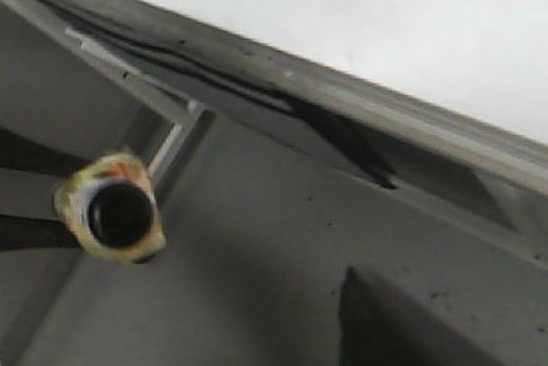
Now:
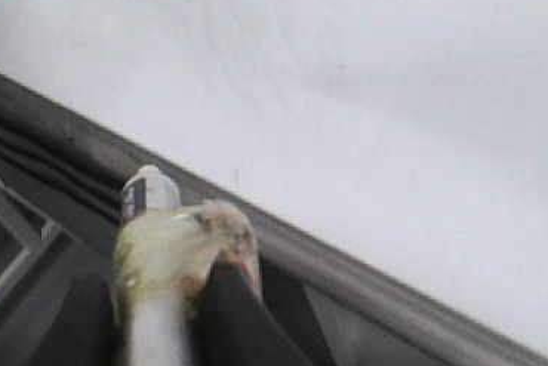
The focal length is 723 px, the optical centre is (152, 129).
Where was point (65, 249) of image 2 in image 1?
[213, 123]
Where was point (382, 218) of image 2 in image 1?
[510, 83]
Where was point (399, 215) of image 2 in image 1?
[528, 78]
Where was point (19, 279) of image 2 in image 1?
[178, 154]
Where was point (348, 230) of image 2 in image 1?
[475, 99]
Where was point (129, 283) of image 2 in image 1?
moved
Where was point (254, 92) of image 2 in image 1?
out of view
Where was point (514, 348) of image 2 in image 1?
out of view
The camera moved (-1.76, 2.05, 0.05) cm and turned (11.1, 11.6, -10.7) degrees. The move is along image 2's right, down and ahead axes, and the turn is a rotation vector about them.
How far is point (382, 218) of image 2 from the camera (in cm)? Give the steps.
Match in image 1: (510, 83)
Lens distortion: small
Corrected for the turn = (510, 83) rotated by (-11.1, -11.6, 10.7) degrees = (336, 272)
Parallax in y = 272 - 218 = 54 px
Pixels from centre = 272 - 129 = 143 px
Depth = (focal length * move down - pixels from centre * move ahead) / parallax = (723 * 2.05 - 143 * 0.05) / 54 = (1482.15 - 7.15) / 54 = 1475 / 54 = 27.3 cm
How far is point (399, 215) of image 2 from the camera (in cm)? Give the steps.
Match in image 1: (528, 78)
Lens distortion: small
Corrected for the turn = (528, 78) rotated by (-11.1, -11.6, 10.7) degrees = (352, 270)
Parallax in y = 270 - 215 = 55 px
Pixels from centre = 270 - 129 = 141 px
Depth = (focal length * move down - pixels from centre * move ahead) / parallax = (723 * 2.05 - 141 * 0.05) / 55 = (1482.15 - 7.05) / 55 = 1475.1 / 55 = 26.8 cm
